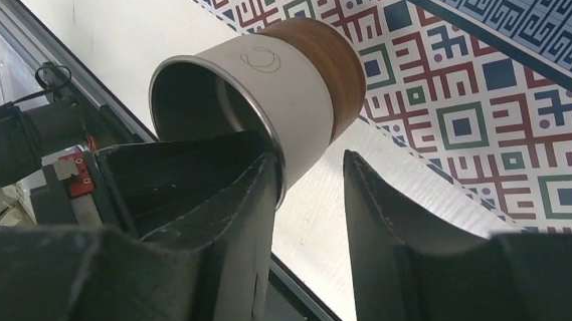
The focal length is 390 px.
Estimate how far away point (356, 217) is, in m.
0.100
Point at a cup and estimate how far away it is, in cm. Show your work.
Location: (287, 82)
Edge pixels: (208, 50), (323, 150)
Apparent span = sqrt((323 - 208)^2 + (150 - 50)^2) = 152 px
Real span ≈ 6.5 cm
Depth = focal length * real span / apparent span = 390 * 6.5 / 152 = 16.7 cm
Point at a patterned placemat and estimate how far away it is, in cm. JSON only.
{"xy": [541, 155], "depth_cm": 19.7}
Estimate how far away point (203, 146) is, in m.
0.187
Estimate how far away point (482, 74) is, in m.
0.203
